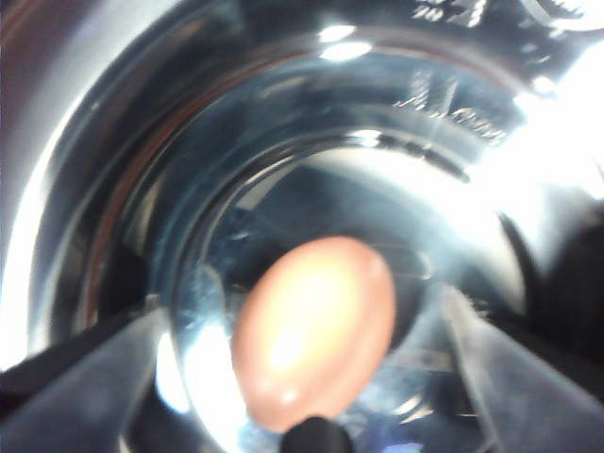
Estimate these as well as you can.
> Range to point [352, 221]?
16.8 cm.
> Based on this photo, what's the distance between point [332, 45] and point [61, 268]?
10.9 cm.
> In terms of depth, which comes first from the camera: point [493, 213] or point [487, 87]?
Point [487, 87].
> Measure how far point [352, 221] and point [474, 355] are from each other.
6.8 cm.
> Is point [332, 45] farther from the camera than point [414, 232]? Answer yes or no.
No.
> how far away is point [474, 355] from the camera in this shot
11.9 cm.
